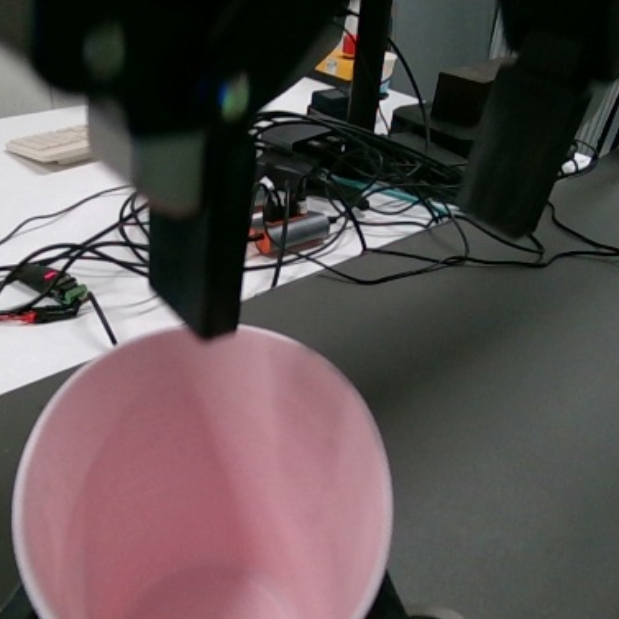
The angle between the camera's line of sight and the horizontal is 33°.
